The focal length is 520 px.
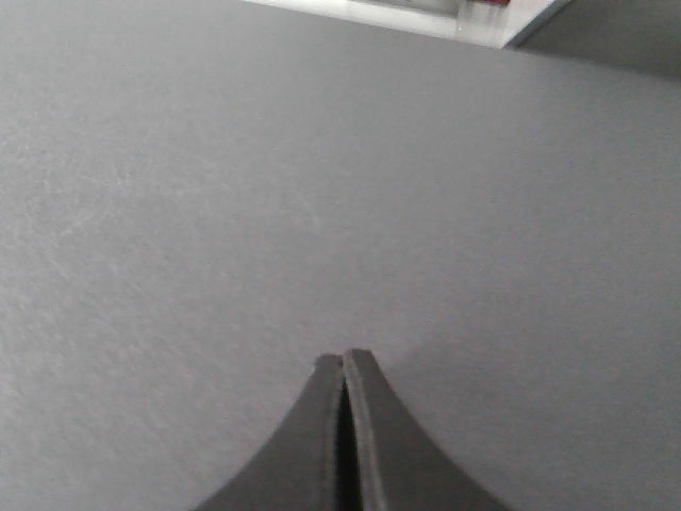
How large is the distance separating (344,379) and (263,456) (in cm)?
2.7

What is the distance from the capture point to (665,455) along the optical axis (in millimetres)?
137

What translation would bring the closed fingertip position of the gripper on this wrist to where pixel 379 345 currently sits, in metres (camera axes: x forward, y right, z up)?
(0.037, 0.010, 0.002)

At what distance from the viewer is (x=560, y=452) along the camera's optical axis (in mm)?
133

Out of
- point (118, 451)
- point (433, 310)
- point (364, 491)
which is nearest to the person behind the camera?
point (364, 491)

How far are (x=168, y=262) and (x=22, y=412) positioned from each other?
6.0cm

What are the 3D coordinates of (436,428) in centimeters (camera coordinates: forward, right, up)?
(13.5, 2.4, -4.7)

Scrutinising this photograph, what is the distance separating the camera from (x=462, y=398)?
142mm

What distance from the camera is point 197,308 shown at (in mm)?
155

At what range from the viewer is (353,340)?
0.155 m

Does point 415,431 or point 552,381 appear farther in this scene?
point 552,381

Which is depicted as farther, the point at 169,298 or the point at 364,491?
the point at 169,298

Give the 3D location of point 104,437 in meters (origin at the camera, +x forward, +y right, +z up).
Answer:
(0.122, -0.056, -0.045)

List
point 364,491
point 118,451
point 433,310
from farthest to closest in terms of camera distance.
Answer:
1. point 433,310
2. point 118,451
3. point 364,491

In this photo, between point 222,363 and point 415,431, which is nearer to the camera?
point 415,431

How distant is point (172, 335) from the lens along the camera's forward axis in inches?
5.75

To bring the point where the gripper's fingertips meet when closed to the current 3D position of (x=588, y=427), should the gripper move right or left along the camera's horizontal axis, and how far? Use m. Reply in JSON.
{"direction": "right", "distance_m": 0.064}

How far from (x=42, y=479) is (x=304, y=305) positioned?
0.080 m

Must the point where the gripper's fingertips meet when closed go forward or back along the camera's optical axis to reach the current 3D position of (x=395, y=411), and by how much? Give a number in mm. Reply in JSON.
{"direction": "back", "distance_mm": 31}

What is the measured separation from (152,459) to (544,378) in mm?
107

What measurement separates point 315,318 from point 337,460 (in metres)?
0.080

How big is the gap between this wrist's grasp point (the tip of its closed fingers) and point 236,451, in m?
0.032

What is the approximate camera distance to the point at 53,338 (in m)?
0.140

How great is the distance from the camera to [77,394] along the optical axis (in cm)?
12.9

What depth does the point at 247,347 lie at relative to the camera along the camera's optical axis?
14.7cm

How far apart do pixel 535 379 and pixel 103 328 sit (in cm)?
12.3

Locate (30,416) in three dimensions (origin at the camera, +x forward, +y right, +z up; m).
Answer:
(0.123, -0.074, -0.040)
